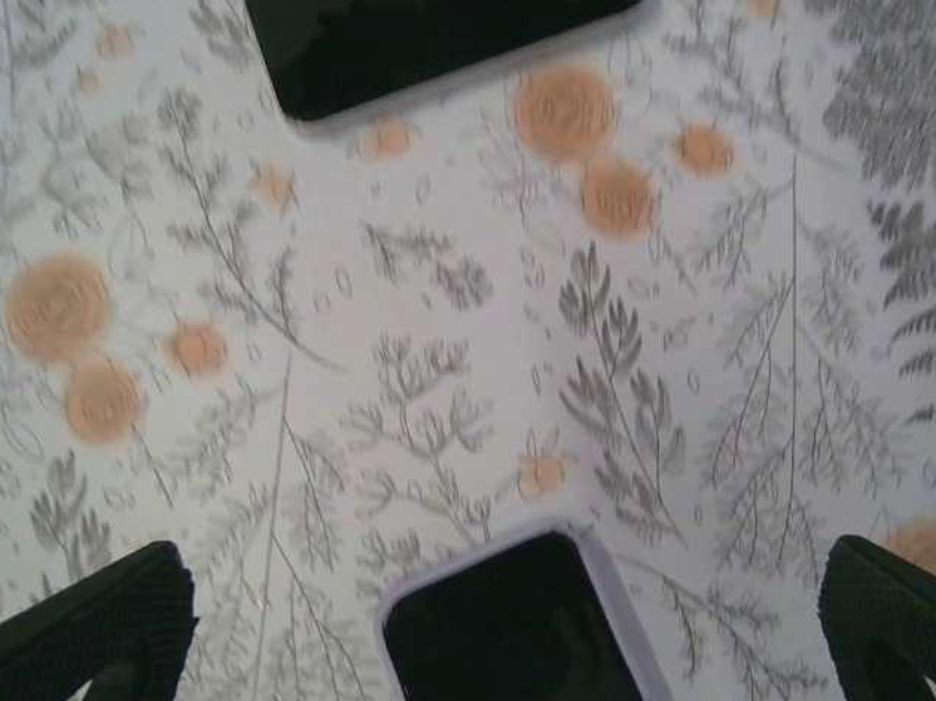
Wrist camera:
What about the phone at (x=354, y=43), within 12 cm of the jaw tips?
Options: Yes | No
No
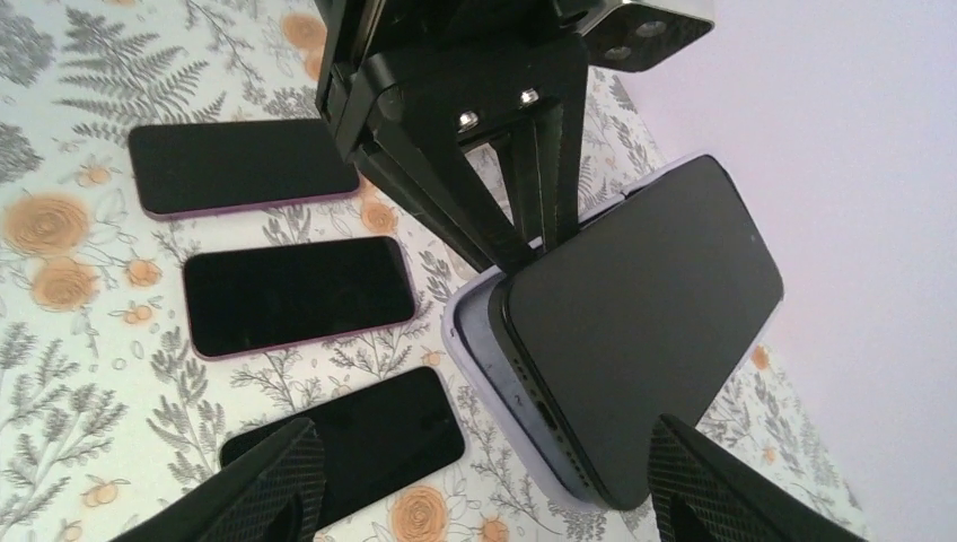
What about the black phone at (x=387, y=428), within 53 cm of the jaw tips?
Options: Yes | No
Yes
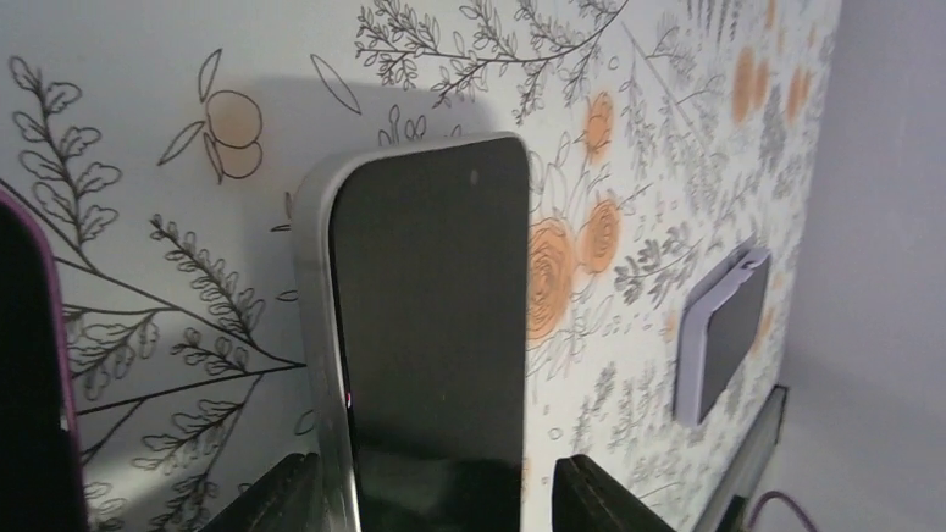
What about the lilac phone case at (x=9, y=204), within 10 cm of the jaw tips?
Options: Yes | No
Yes
